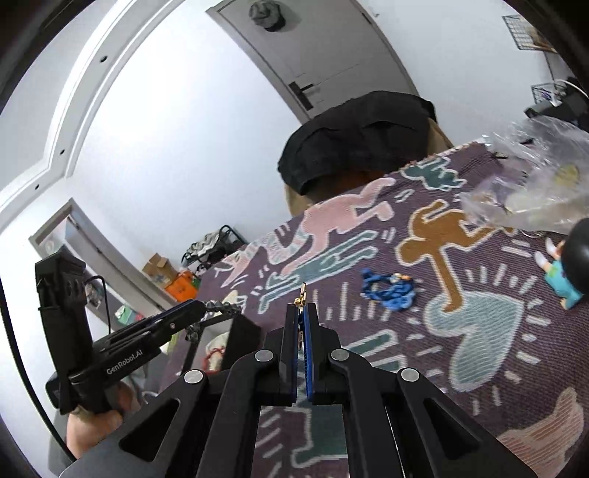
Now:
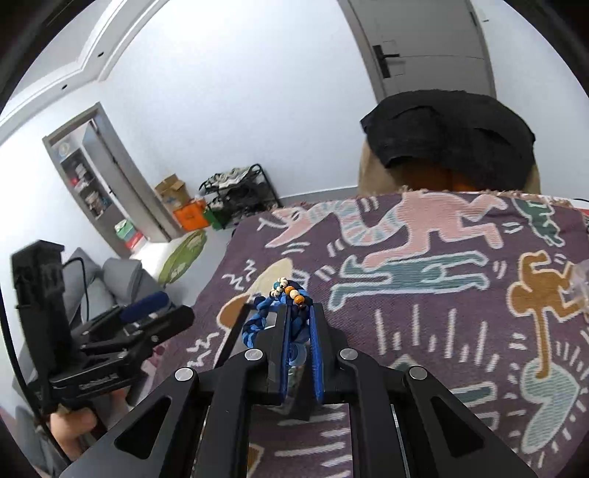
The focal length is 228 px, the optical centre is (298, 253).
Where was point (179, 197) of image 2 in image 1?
[166, 273]
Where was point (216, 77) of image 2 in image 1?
[167, 155]
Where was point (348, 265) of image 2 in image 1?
[271, 279]
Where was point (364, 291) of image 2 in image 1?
[281, 293]
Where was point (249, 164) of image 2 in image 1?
[218, 227]
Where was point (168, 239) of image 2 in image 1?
hidden
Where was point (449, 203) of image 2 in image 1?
[342, 202]
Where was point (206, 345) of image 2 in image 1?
hidden
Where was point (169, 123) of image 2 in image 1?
[139, 207]
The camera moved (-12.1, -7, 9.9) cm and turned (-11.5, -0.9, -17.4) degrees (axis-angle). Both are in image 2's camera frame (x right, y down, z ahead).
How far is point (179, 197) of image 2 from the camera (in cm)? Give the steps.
Match in image 1: (166, 273)
Lens distortion: too large to triangulate
Depth ≈ 218.9 cm
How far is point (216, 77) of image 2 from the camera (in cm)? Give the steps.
Match in image 1: (167, 155)
Lens distortion: too large to triangulate
Depth ≈ 126.1 cm
